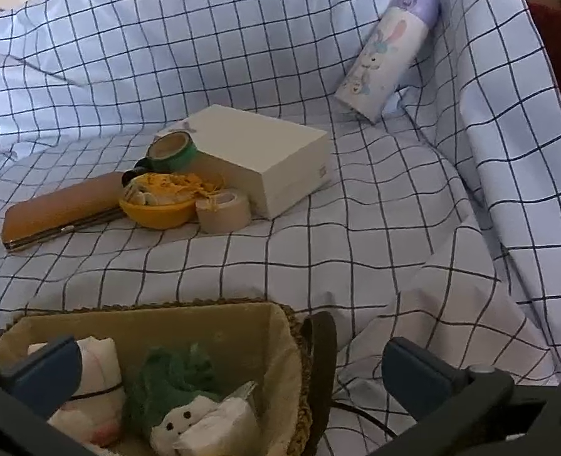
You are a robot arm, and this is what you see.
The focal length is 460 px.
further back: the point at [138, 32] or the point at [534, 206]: the point at [138, 32]
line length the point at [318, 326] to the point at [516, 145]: 0.239 metres
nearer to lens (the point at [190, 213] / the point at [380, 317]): the point at [380, 317]
